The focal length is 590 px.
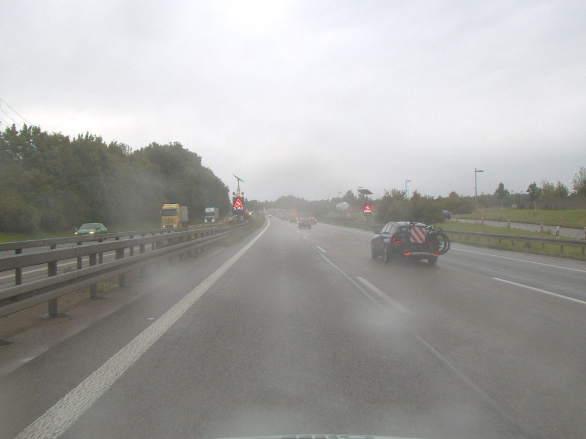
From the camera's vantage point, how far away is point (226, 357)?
6.61 metres

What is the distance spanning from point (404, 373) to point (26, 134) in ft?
265

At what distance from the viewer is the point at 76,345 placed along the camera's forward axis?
23.7 feet

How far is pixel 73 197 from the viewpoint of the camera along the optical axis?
246ft

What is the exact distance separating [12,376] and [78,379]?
0.70 meters

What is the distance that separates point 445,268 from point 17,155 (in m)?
70.2

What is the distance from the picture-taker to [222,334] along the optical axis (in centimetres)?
780

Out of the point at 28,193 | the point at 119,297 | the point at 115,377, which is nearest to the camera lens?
the point at 115,377

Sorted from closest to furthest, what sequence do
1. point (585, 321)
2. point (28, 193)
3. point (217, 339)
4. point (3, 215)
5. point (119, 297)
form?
1. point (217, 339)
2. point (585, 321)
3. point (119, 297)
4. point (3, 215)
5. point (28, 193)

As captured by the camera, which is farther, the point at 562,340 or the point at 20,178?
the point at 20,178

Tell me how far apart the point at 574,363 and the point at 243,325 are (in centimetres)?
431

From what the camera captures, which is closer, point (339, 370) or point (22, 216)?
point (339, 370)

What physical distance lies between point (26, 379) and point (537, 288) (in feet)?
37.6

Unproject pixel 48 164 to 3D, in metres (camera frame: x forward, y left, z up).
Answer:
(74.97, 30.89, 6.58)

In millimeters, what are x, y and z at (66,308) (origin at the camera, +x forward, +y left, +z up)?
(10243, 3901, -1471)

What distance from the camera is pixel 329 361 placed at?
21.0 ft

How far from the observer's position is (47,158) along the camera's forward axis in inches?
3003

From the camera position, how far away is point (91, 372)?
5992mm

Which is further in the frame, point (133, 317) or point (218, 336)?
point (133, 317)

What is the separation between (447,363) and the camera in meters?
6.39

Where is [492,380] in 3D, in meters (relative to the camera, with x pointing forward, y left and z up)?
(5.70, -1.92, -1.48)

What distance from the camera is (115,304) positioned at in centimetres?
1050

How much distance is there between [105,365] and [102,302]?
4825 mm
